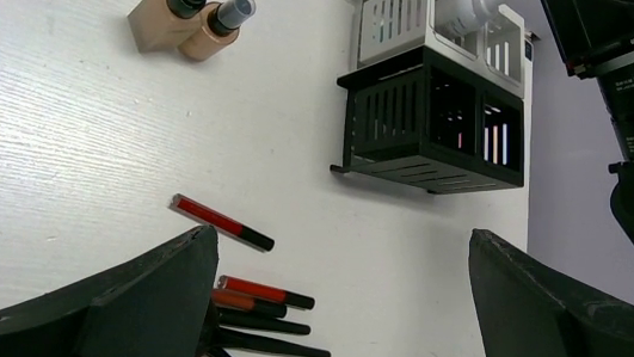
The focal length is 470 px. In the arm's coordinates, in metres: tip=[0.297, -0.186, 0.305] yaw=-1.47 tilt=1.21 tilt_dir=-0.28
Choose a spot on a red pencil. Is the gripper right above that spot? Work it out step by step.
Red pencil: pixel (232, 283)
Going straight down, the gripper lands at: (83, 251)
Gap right in the picture ≈ 0.120 m
Gap up in the picture ≈ -0.025 m
Picture right, in the arm's axes = (cos(yaw), sin(yaw)) = (cos(-1.47), sin(-1.47)) = (0.101, -0.995)
Picture up, in the arm's axes = (-sin(yaw), cos(yaw)) = (0.995, 0.101)
Move = gap right × picture right + gap up × picture up = 0.120 × (0.101, -0.995) + (-0.025) × (0.995, 0.101) = (-0.013, -0.122) m
New position = tip + move = (0.297, -0.186) + (-0.013, -0.122) = (0.284, -0.308) m
Length of the move = √((-0.013)² + (-0.122)²) = 0.123 m
Lined up (within 0.02 m)? 0.123 ≥ 0.02, so no
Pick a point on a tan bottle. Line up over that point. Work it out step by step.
Tan bottle: pixel (164, 19)
Going straight down, the gripper lands at: (83, 251)
Gap right in the picture ≈ 0.021 m
Gap up in the picture ≈ 0.171 m
Picture right, in the arm's axes = (cos(yaw), sin(yaw)) = (cos(-1.47), sin(-1.47)) = (0.101, -0.995)
Picture up, in the arm's axes = (-sin(yaw), cos(yaw)) = (0.995, 0.101)
Move = gap right × picture right + gap up × picture up = 0.021 × (0.101, -0.995) + 0.171 × (0.995, 0.101) = (0.172, -0.004) m
New position = tip + move = (0.297, -0.186) + (0.172, -0.004) = (0.469, -0.190) m
Length of the move = √(0.172² + (-0.004)²) = 0.172 m
Already lined up (within 0.02 m)? 0.172 ≥ 0.02, so no
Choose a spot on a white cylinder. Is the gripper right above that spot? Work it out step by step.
White cylinder: pixel (463, 11)
Going straight down, the gripper lands at: (83, 251)
Gap right in the picture ≈ 0.277 m
Gap up in the picture ≈ 0.242 m
Picture right, in the arm's axes = (cos(yaw), sin(yaw)) = (cos(-1.47), sin(-1.47)) = (0.101, -0.995)
Picture up, in the arm's axes = (-sin(yaw), cos(yaw)) = (0.995, 0.101)
Move = gap right × picture right + gap up × picture up = 0.277 × (0.101, -0.995) + 0.242 × (0.995, 0.101) = (0.269, -0.251) m
New position = tip + move = (0.297, -0.186) + (0.269, -0.251) = (0.566, -0.437) m
Length of the move = √(0.269² + (-0.251)²) = 0.368 m
Lined up (within 0.02 m)? 0.368 ≥ 0.02, so no
